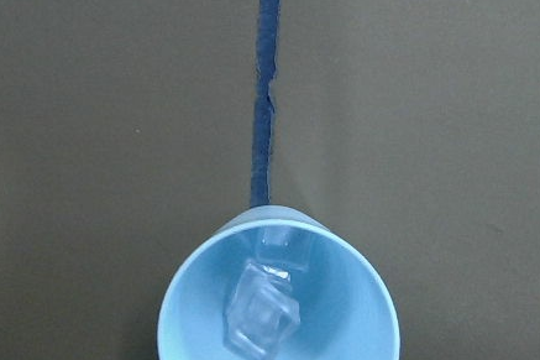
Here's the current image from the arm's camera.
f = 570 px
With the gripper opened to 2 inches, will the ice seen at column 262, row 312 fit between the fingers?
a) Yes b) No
a
